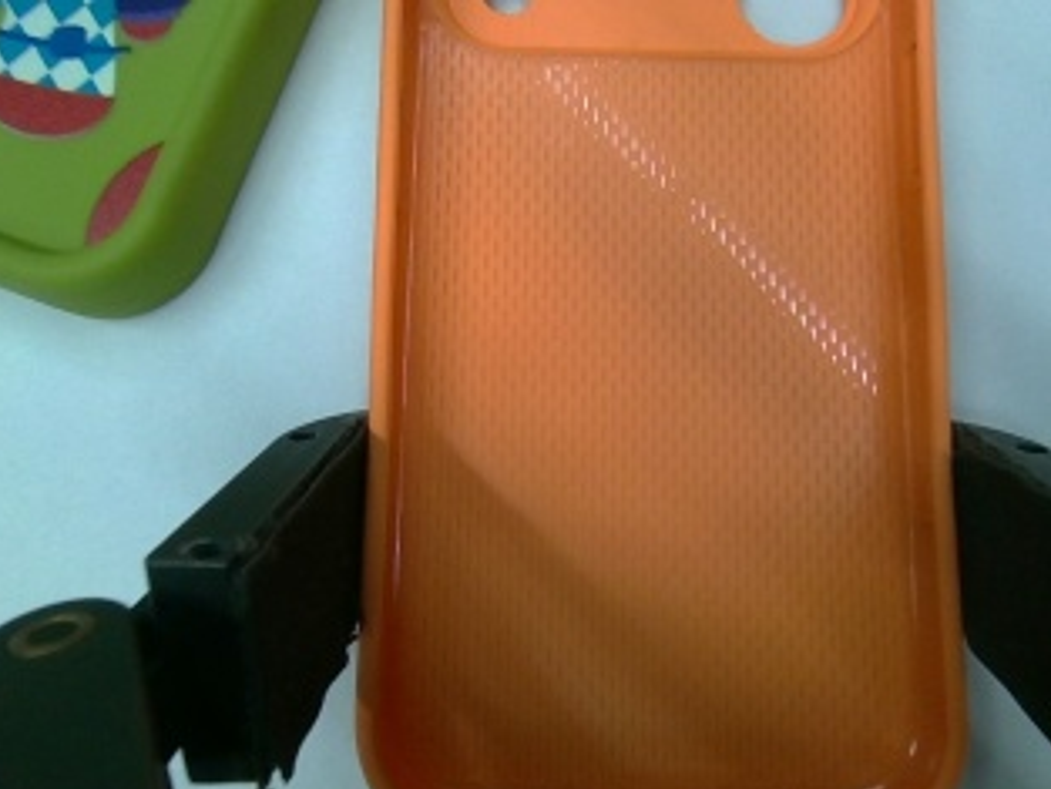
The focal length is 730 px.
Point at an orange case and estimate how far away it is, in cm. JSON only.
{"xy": [663, 626], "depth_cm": 8.6}
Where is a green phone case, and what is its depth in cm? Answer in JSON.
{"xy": [68, 112], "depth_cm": 10.0}
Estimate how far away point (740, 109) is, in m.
0.09
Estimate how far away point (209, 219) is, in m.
0.10
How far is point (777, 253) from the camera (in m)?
0.09
